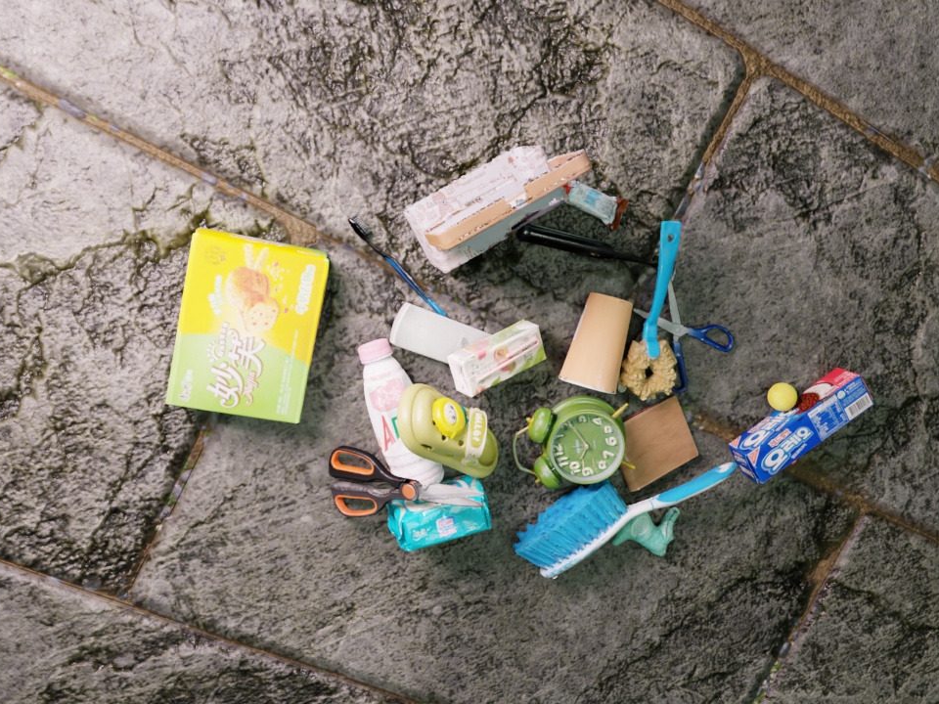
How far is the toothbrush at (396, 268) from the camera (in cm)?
113.2
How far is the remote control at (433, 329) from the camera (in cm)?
114.4
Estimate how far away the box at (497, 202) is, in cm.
101.7
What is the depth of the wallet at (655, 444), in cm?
125.9
